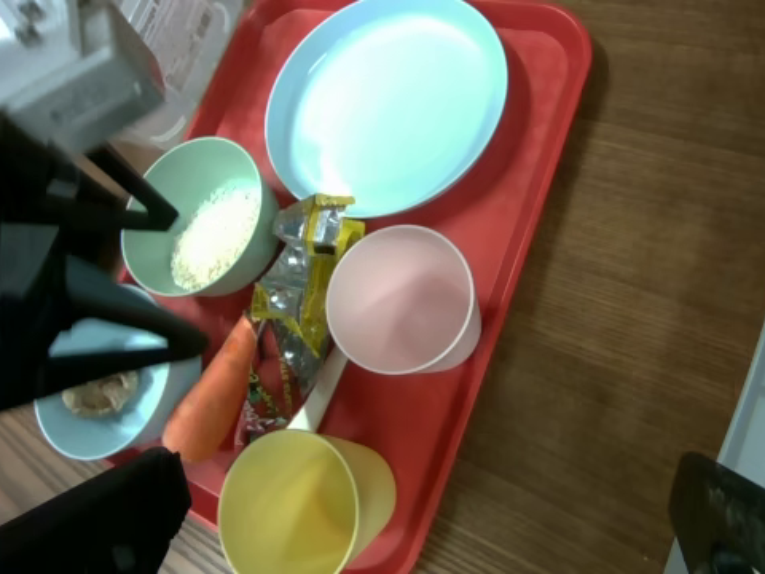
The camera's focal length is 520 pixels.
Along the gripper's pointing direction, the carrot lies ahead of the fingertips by 8 inches.
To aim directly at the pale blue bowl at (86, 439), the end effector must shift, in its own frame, down.
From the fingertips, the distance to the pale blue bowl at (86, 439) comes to 14 inches.
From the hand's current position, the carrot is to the left.
